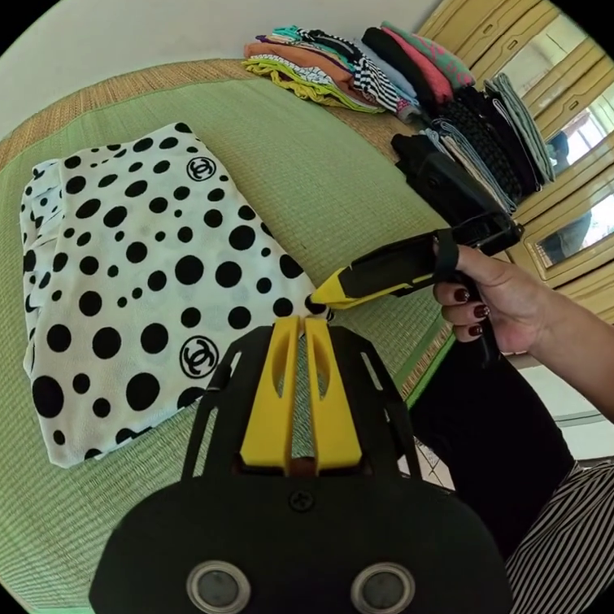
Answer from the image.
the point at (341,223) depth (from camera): 26.3 centimeters.
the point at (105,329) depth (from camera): 13.6 centimeters.
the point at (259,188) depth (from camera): 24.6 centimeters.
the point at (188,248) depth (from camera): 18.2 centimeters.
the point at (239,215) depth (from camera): 20.7 centimeters.
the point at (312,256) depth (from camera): 23.4 centimeters.
